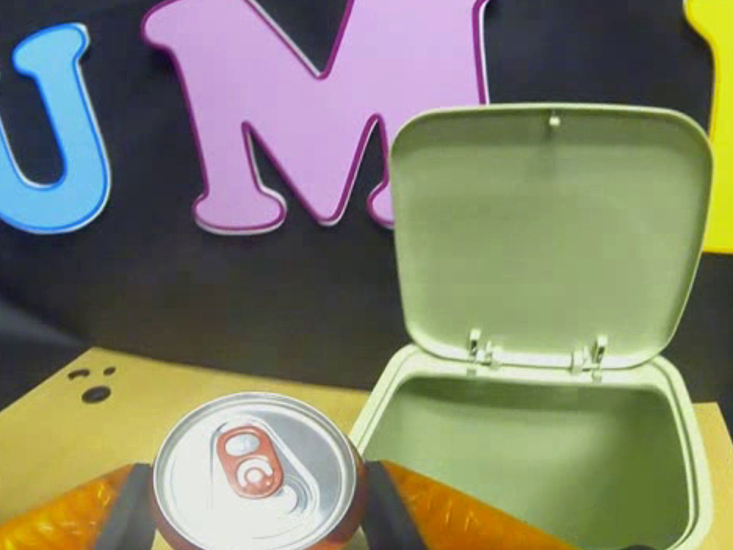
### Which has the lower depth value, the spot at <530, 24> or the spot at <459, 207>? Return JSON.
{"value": "spot at <459, 207>"}

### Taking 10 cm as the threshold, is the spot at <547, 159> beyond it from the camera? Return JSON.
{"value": true}

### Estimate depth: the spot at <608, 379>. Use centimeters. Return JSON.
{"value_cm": 31.2}

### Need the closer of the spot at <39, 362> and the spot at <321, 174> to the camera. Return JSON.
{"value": "spot at <321, 174>"}

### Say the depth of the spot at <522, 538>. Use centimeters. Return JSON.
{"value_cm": 9.9}

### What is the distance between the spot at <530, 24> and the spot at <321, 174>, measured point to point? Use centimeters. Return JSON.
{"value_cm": 25.9}

